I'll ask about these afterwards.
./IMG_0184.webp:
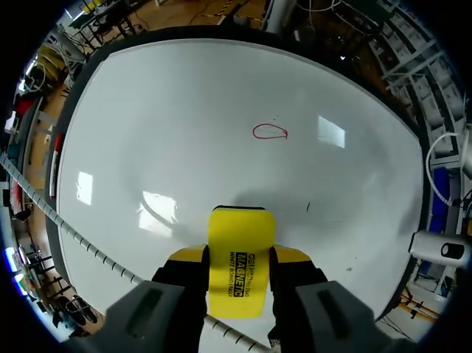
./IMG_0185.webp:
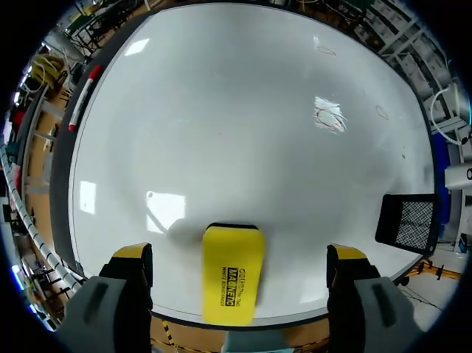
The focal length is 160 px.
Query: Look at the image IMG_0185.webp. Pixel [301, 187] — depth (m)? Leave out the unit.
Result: 0.146
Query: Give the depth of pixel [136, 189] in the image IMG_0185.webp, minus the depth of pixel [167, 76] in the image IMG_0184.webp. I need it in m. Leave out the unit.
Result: -0.034
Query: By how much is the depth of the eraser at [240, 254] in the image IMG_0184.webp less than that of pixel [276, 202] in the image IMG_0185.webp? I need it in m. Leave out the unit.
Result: 0.044
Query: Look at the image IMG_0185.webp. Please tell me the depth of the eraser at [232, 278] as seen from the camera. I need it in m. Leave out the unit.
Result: 0.109
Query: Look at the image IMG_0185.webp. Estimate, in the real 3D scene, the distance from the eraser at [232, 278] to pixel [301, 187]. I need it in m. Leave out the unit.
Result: 0.107
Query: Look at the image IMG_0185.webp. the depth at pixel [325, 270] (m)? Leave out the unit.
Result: 0.141
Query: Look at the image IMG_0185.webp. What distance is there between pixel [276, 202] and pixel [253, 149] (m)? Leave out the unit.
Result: 0.055
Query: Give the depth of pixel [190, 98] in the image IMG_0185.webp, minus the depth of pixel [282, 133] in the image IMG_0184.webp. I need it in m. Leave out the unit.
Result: -0.027
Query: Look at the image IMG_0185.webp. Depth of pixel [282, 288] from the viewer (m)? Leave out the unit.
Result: 0.136
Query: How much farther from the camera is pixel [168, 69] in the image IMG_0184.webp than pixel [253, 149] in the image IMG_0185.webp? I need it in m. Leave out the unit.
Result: 0.024
